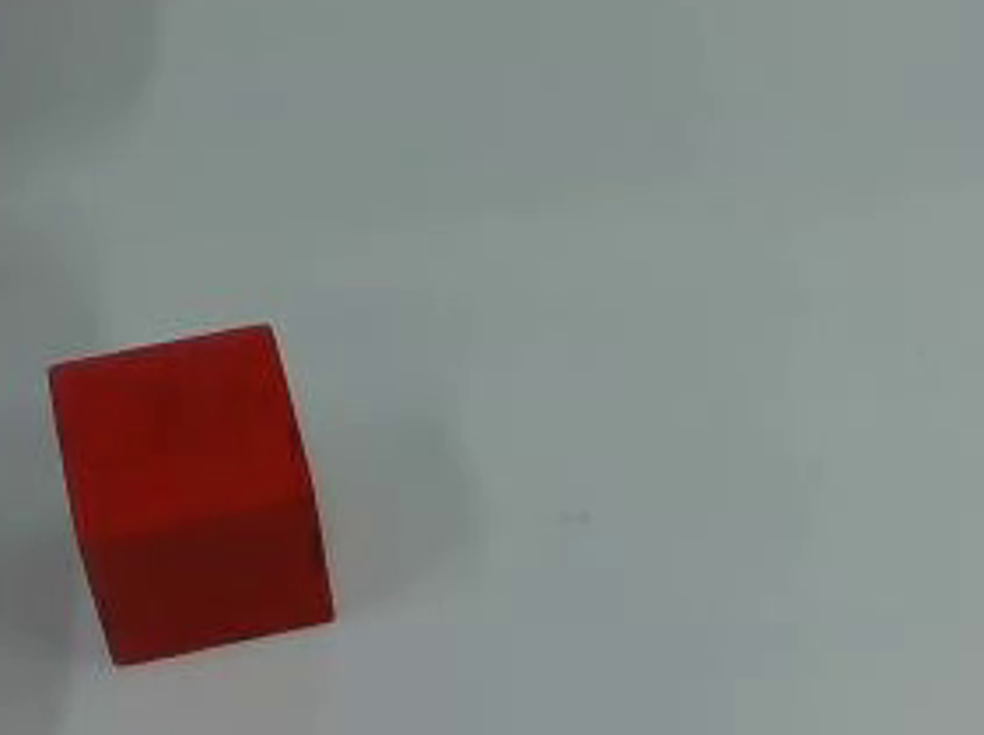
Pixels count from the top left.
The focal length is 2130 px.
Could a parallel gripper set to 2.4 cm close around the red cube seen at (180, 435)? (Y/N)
N.
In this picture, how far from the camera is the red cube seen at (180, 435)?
44.2 cm.
